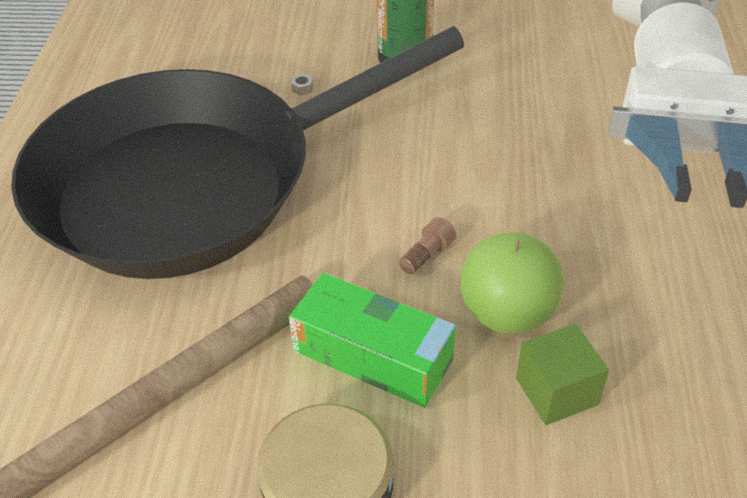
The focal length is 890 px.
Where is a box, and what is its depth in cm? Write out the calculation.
Location: (373, 338)
Endpoints: (298, 305), (446, 369)
Span in pixels = sqrt((446 - 298)^2 + (369 - 305)^2) = 161 px
True span ≈ 11.3 cm
Distance from the camera = focal length * true span / span in pixels = 890 * 11.3 / 161 = 62.5 cm
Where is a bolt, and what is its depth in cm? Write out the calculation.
Location: (429, 244)
Endpoints: (403, 270), (450, 222)
Span in pixels = sqrt((450 - 403)^2 + (270 - 222)^2) = 67 px
True span ≈ 5.5 cm
Distance from the camera = focal length * true span / span in pixels = 890 * 5.5 / 67 = 73.1 cm
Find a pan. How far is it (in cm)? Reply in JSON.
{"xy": [179, 163], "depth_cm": 78.5}
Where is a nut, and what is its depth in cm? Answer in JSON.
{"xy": [302, 84], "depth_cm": 86.5}
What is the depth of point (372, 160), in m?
0.788
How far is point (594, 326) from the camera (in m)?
0.657
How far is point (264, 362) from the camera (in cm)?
64.1
